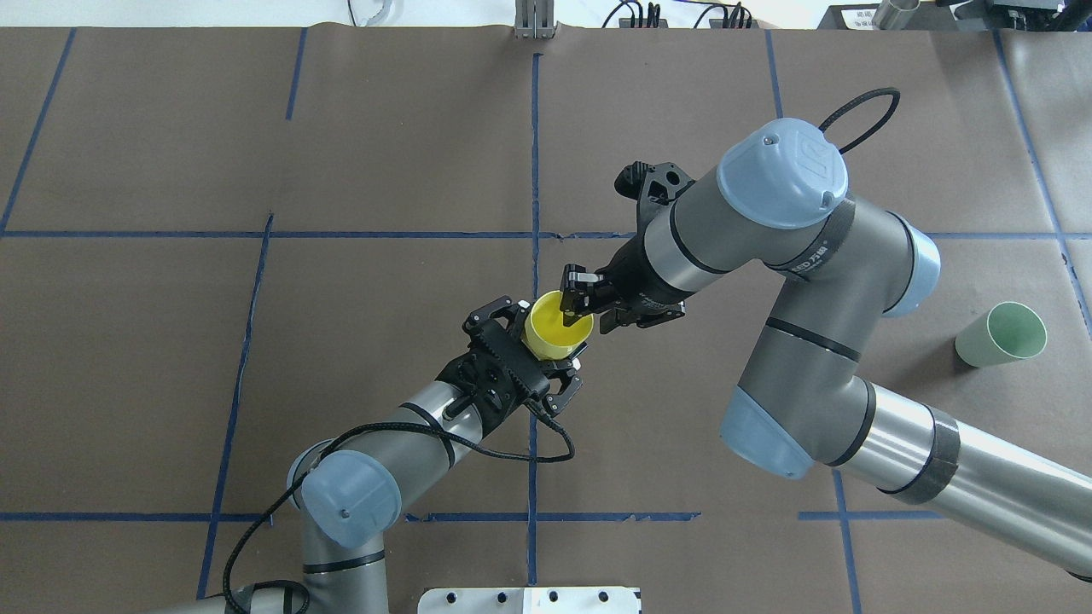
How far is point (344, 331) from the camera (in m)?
0.841
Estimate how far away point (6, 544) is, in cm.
73.6
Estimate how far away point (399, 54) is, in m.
1.020
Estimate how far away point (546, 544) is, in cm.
74.4
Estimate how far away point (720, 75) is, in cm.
101.0
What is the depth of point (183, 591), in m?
0.718
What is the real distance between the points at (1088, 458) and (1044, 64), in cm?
67.4
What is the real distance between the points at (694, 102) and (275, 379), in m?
0.772
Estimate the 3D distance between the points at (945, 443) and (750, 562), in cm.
36.7
